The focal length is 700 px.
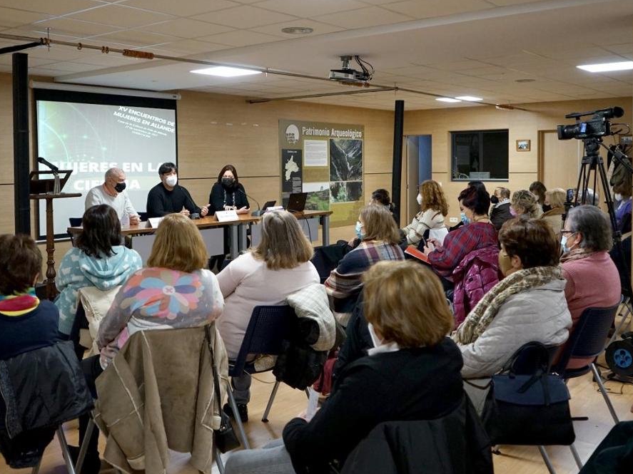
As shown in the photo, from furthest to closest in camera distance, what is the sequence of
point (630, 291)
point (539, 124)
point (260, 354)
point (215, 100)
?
point (539, 124)
point (215, 100)
point (630, 291)
point (260, 354)

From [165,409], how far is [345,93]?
7695mm

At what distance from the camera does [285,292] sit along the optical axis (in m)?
3.48

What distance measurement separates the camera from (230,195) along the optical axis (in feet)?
28.1

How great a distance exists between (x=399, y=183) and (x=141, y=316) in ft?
26.2

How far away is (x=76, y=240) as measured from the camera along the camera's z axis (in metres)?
3.52

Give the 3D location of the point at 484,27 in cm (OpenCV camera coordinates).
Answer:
(136, -171, 575)

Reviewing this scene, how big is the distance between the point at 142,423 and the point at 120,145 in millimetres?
7022

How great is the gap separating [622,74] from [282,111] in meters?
5.32

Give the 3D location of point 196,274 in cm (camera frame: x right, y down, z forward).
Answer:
(-51, 16, 295)

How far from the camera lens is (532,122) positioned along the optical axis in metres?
13.2

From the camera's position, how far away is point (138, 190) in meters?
9.55

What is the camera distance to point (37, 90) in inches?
321

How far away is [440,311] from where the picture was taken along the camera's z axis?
1.90m

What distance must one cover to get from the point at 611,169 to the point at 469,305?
32.0 feet

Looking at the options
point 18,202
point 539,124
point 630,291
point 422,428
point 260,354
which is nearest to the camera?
point 422,428

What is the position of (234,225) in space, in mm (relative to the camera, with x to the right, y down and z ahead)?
(-945, -131, 7978)

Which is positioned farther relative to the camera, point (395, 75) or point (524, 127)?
point (524, 127)

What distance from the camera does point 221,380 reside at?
2978mm

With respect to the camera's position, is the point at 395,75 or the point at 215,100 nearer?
the point at 395,75

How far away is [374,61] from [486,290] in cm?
419

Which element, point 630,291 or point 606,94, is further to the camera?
point 606,94

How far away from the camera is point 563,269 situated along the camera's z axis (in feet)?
11.4
